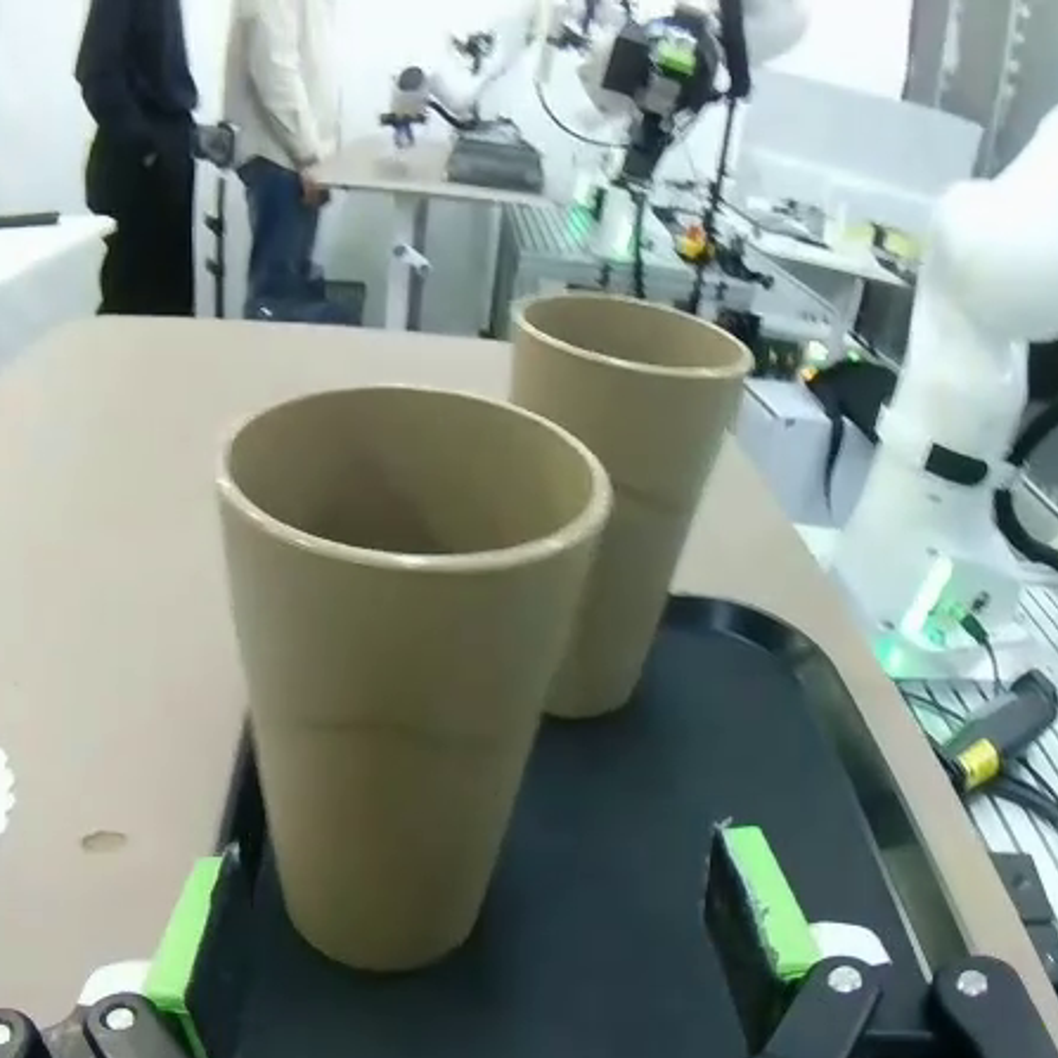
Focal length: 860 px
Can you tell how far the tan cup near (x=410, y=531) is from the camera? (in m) 0.232 metres
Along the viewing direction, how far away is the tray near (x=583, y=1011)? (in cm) 24.0 centimetres
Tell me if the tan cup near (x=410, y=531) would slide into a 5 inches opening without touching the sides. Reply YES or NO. YES
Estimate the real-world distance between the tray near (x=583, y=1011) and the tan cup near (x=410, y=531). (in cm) 15.5 centimetres
